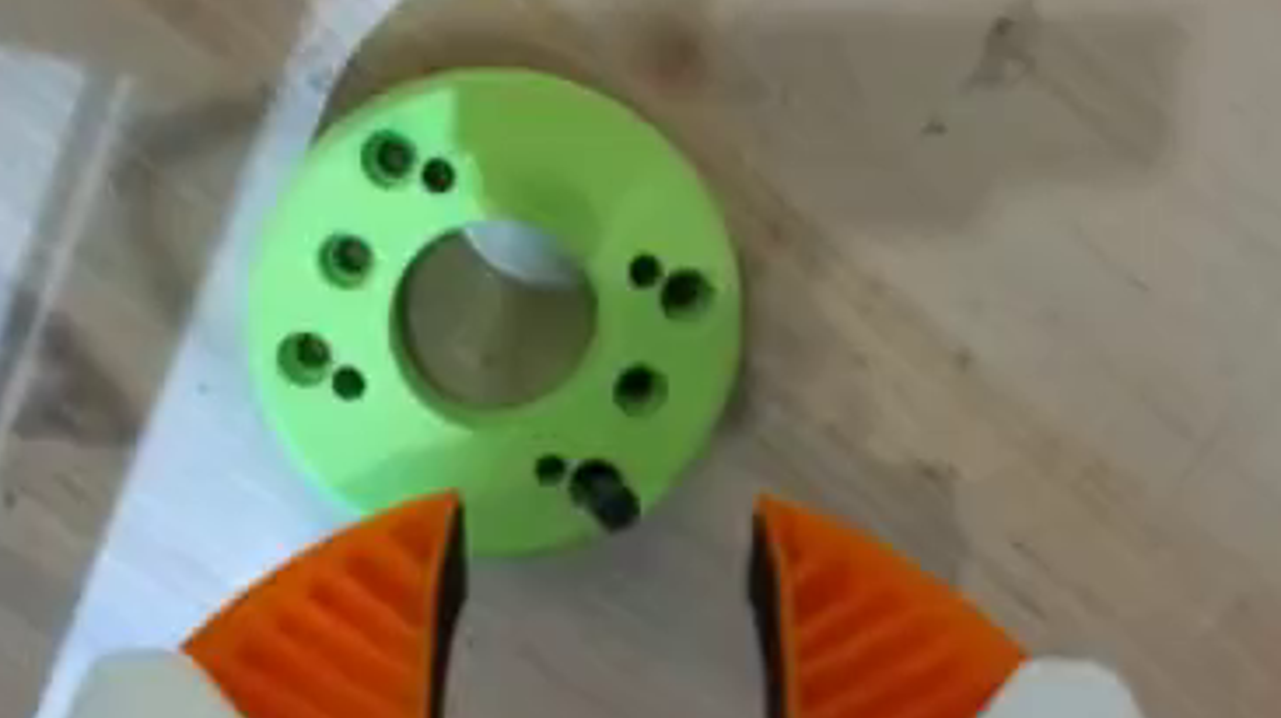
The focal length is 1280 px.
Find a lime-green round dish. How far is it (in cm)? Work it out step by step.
Pixel: (481, 145)
Endpoints: (270, 225), (727, 391)
Size in pixels = sqrt((727 - 270)**2 + (391 - 225)**2) = 486 px
True size ~ 8.6 cm
Distance from the camera = focal length * true size / size in pixels = 1280 * 8.6 / 486 = 22.7 cm
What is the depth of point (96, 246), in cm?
24.2
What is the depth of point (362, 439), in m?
0.23
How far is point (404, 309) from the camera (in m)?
0.24
